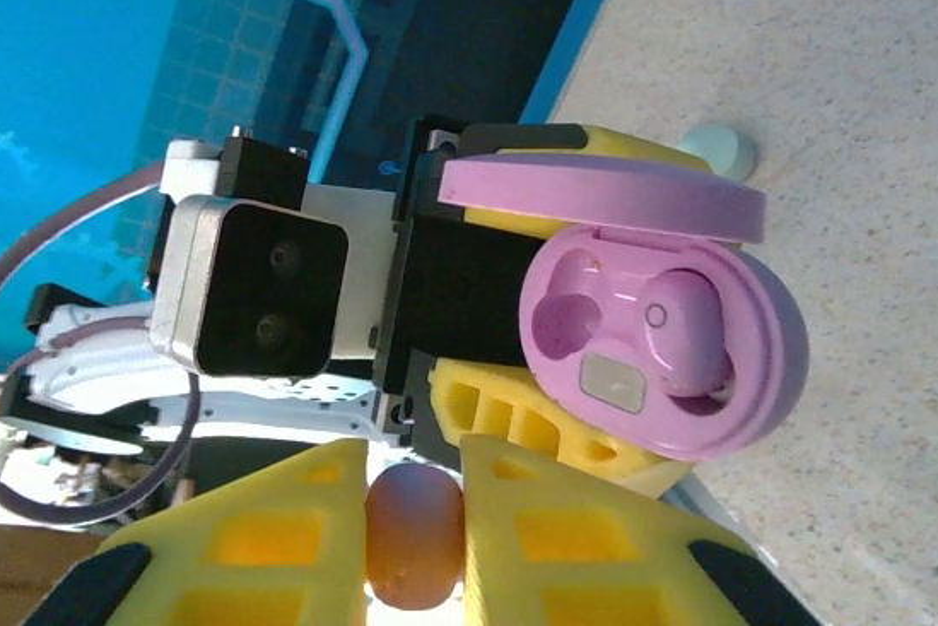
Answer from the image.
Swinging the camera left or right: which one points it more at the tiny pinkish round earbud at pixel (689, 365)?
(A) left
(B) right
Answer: (B)
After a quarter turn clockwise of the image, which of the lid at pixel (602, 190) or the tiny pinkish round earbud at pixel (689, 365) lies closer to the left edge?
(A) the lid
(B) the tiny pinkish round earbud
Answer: (B)
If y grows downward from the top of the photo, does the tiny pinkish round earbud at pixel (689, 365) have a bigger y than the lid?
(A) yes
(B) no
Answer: (A)
